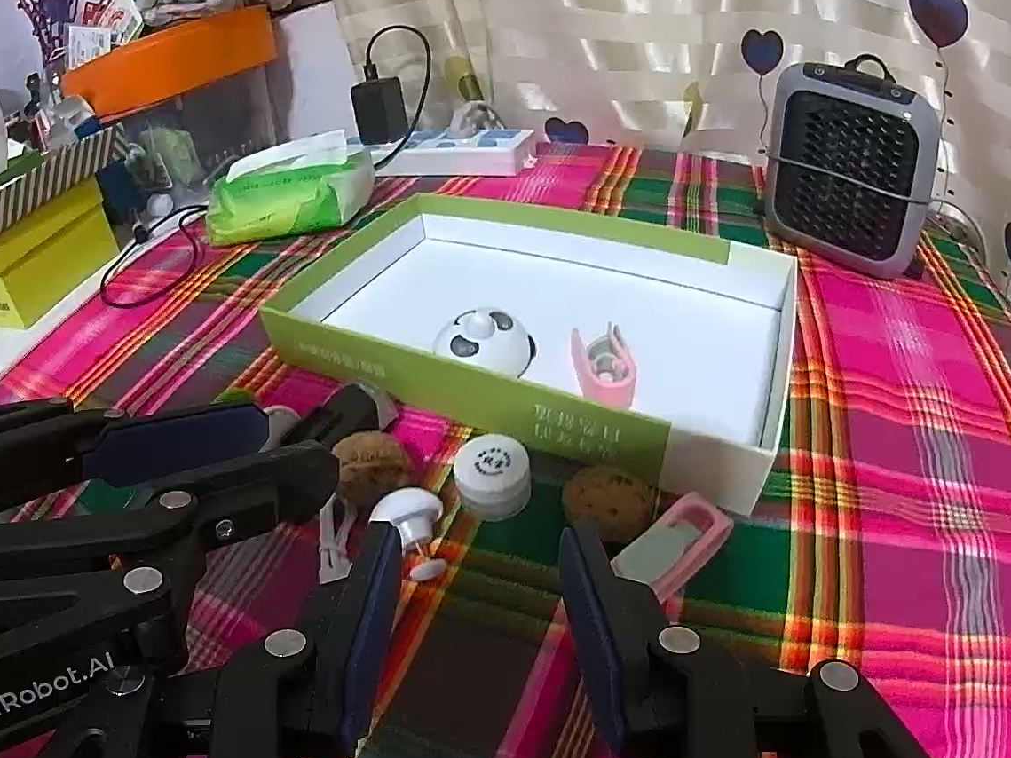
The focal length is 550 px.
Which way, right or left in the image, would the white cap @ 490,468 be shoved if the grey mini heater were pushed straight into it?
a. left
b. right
a.
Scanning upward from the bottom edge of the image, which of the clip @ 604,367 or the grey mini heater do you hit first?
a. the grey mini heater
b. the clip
b.
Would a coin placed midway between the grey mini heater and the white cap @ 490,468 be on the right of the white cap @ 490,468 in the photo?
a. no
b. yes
b.
